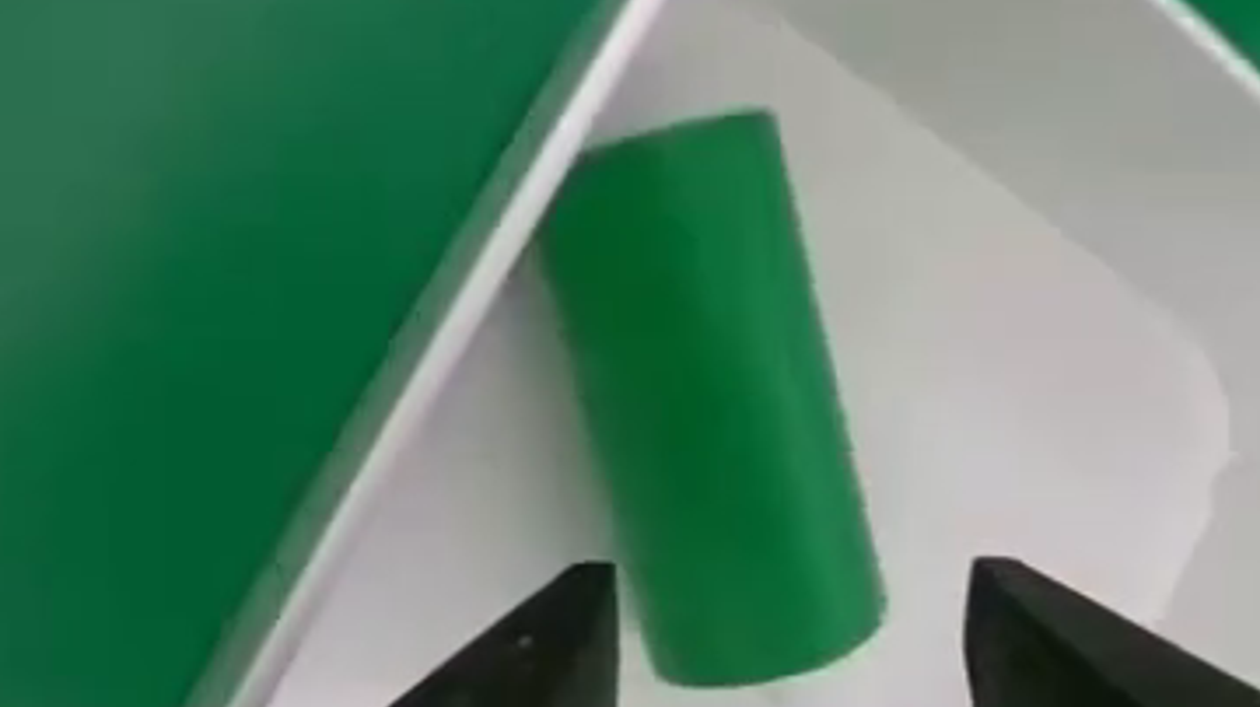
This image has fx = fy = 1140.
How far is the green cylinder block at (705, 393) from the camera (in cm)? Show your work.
Actual size ≈ 6.7 cm
Edge pixels: (644, 131), (772, 680)
Apparent size = √((772 - 644)² + (680 - 131)²) = 564 px
Distance = focal length · actual size / apparent size = 1140 · 6.7 / 564 = 13.5 cm
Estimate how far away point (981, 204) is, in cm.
17.4
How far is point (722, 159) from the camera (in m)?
0.13
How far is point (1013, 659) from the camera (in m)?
0.09
